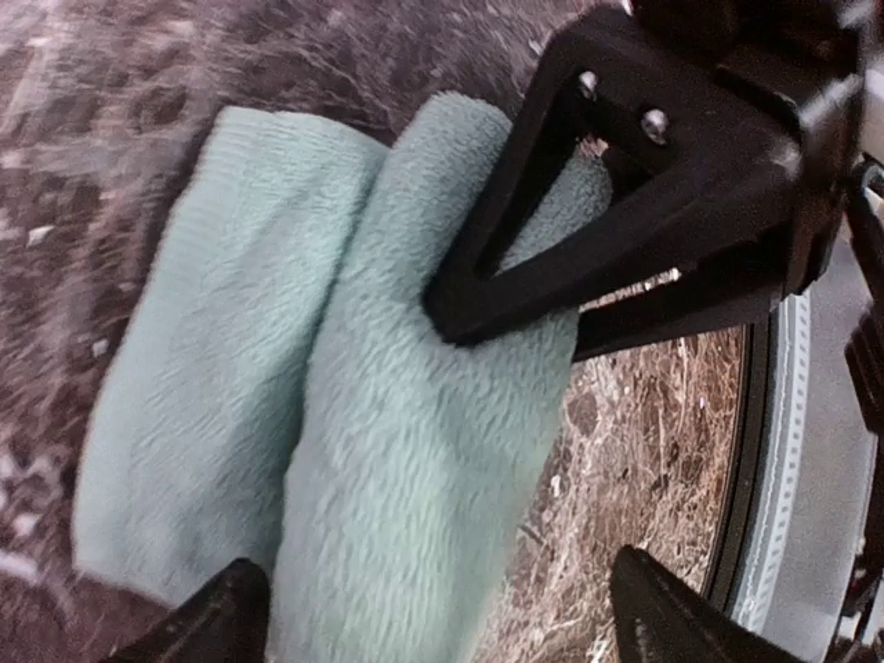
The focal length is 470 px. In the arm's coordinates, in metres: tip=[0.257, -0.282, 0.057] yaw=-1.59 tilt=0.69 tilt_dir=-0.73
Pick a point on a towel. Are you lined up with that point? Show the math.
Towel: at (421, 434)
Where the gripper would land if lowered vertically: (372, 530)
Offset right in the image ≈ -0.007 m (as if seen from straight overhead; perspective puts the point's pixel right of the landing spot)
Offset up in the image ≈ 0.035 m
Image right, in the arm's axes = (cos(yaw), sin(yaw)) = (cos(-1.59), sin(-1.59)) = (-0.019, -1.000)
Image up, in the arm's axes = (-sin(yaw), cos(yaw)) = (1.000, -0.019)
Move = offset right × image right + offset up × image up = -0.007 × (-0.019, -1.000) + 0.035 × (1.000, -0.019) = (0.035, 0.006) m
New position = tip + move = (0.257, -0.282) + (0.035, 0.006) = (0.292, -0.276) m
Length of the move = √(0.035² + 0.006²) = 0.036 m
Lined up (within 0.02 m)? 0.036 ≥ 0.02, so no
